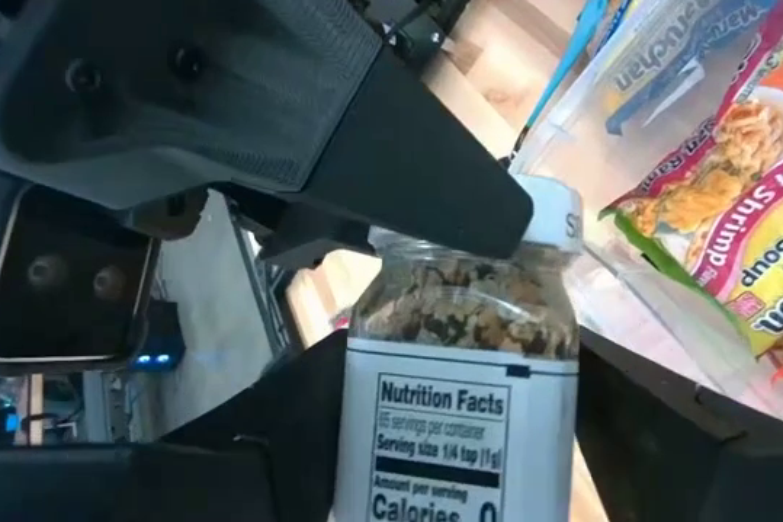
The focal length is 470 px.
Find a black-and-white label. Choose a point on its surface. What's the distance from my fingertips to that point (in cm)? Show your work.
Where the fingertips would meet: at (463, 348), depth ~ 11.0 cm
Black-and-white label: at (461, 362), depth ~ 8.0 cm
Ahead = object depth - fingertip depth = 8.0 - 11.0 = -3.0 cm
Right of the fingertips ~ -0.3 cm
Down from the fingertips ~ -0.3 cm
Straight-line distance = sqrt(ahead**2 + right**2 + down**2) = sqrt((-3.0)**2 + (-0.3)**2 + (-0.3)**2) = 3.0 cm
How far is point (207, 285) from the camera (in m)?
3.366
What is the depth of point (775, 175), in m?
0.206
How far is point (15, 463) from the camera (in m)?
0.035
